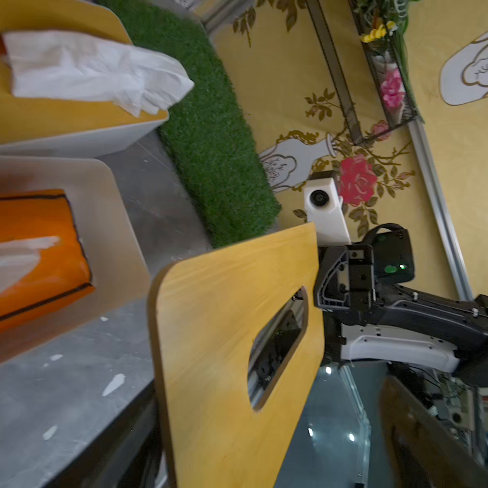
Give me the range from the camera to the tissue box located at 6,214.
Around 0.193m.
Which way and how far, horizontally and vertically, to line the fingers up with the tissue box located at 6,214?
0.188m to the left and 0.014m up, then it's aligned.
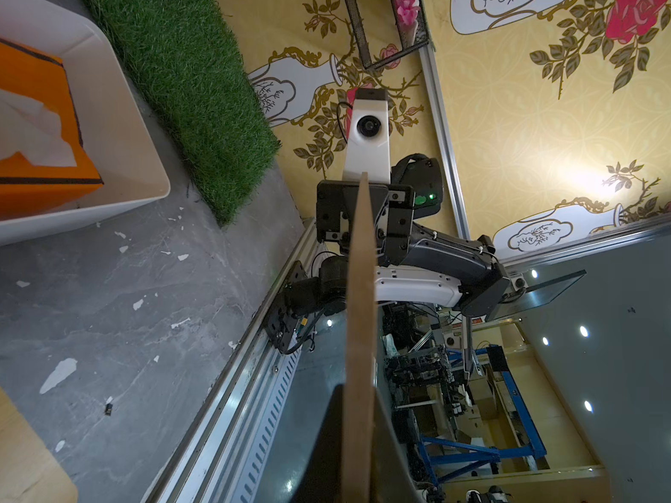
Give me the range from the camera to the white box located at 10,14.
Around 0.173m.
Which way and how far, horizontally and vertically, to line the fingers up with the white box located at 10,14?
0.206m to the left and 0.123m up, then it's aligned.
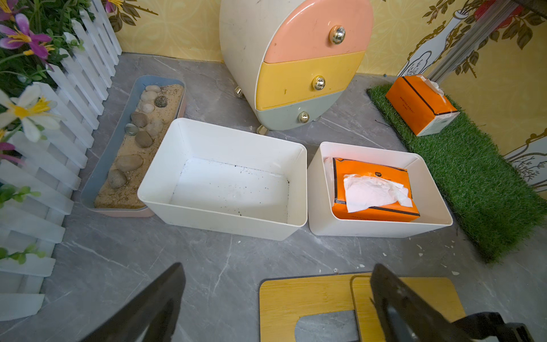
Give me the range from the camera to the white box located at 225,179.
Around 0.357m.
